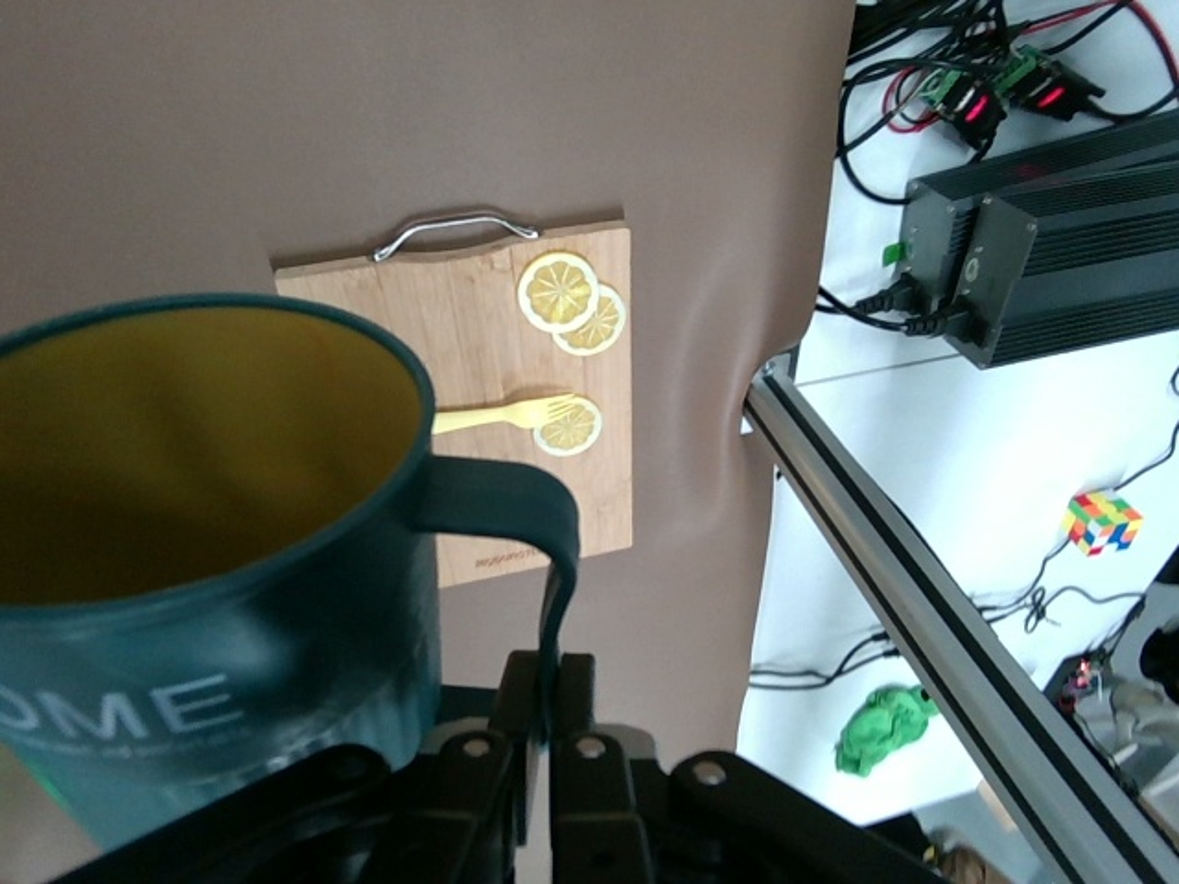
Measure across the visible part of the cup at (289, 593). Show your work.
Physical span ≈ 8.6 cm
Opposite edges: (289, 299), (289, 763)
Apparent span = 763 - 299 = 464 px
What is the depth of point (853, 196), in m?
0.552
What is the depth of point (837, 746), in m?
1.175
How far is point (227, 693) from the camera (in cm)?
9.7
